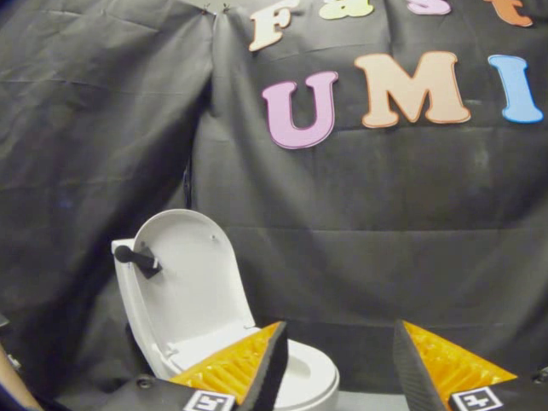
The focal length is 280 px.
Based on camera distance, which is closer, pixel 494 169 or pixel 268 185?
pixel 494 169

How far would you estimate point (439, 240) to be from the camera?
2.373 ft

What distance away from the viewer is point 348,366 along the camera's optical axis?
835 mm

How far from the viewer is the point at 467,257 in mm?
677

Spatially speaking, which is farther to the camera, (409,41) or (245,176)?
(245,176)

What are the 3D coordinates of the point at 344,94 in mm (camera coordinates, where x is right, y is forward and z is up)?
(214, 844, 430)

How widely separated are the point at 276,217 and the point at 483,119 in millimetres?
793

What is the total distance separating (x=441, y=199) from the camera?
0.719 metres

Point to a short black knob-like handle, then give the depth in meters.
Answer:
(136, 258), 0.599 meters

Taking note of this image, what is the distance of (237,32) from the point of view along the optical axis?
110.5cm

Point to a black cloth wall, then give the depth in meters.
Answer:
(432, 241), 0.734 meters

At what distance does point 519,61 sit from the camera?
53.9 cm

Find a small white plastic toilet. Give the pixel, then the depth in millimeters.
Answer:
[305,390], 417 millimeters

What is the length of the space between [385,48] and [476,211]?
0.702 metres

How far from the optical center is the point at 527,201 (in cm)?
58.1

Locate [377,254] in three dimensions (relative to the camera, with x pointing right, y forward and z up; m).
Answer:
(0.317, 0.815, -0.177)

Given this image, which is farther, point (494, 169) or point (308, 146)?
point (308, 146)

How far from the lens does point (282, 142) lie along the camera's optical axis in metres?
0.972

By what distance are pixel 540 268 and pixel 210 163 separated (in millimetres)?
1266

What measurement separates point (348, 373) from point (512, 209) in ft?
2.871
